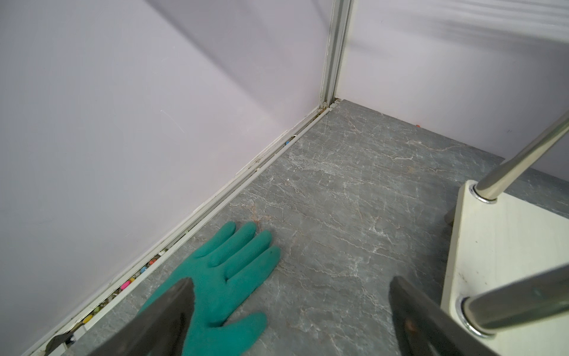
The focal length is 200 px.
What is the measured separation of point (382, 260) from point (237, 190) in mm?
245

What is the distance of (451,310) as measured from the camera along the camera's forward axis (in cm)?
17.7

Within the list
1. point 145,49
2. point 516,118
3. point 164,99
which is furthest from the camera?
point 516,118

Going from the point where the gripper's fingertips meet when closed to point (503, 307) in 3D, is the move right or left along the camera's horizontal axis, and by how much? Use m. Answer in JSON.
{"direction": "right", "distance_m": 0.158}

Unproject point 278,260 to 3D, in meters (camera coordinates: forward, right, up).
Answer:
(0.254, -0.011, -0.101)

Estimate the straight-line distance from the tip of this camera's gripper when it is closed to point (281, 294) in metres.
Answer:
0.168

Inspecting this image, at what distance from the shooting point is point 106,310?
23.0cm

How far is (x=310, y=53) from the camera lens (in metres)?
0.455

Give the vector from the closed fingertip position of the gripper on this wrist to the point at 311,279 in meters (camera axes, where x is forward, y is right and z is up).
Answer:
(0.158, 0.030, -0.072)

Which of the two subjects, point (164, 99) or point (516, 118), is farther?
point (516, 118)

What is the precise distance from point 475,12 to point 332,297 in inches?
20.02

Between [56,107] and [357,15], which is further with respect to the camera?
[357,15]

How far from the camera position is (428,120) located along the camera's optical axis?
480 millimetres

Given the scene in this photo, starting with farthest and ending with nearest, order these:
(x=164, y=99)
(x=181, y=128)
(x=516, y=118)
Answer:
(x=516, y=118), (x=181, y=128), (x=164, y=99)

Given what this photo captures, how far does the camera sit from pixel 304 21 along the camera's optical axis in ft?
1.302

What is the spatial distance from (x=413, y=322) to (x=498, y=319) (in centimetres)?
15.1

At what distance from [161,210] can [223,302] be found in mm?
170

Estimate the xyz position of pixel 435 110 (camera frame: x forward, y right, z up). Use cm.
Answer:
(46.3, 34.5, 14.2)

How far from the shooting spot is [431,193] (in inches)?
13.75

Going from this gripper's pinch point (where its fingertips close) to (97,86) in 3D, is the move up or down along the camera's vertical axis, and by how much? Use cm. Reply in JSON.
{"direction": "up", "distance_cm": 13.2}

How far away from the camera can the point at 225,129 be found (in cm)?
34.6

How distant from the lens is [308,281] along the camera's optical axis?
25.1 centimetres

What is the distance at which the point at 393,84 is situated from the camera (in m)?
0.486

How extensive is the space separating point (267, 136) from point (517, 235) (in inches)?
16.01

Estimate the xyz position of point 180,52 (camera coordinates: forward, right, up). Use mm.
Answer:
(243, -129, 140)

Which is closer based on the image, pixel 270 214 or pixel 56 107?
pixel 56 107

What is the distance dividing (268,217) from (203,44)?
9.44 inches
